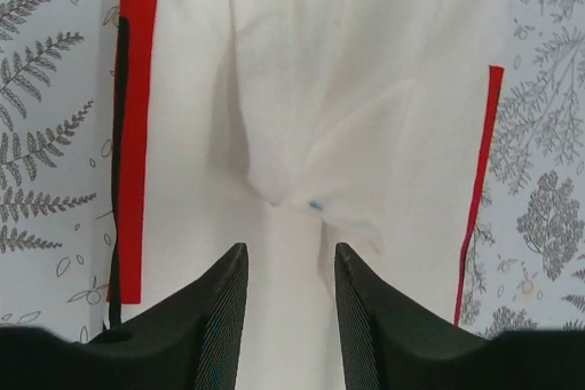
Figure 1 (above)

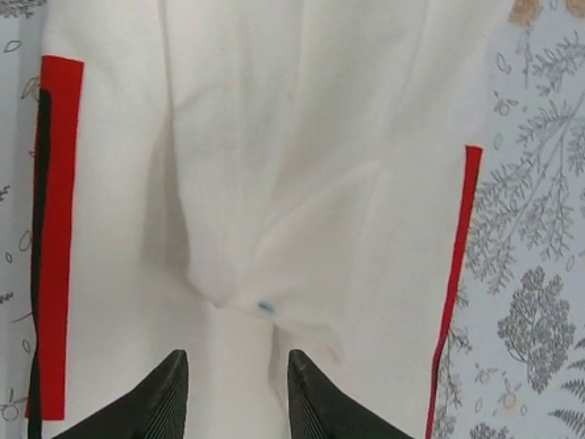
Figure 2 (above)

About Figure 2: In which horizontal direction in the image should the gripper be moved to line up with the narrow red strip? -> left
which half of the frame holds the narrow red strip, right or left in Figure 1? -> left
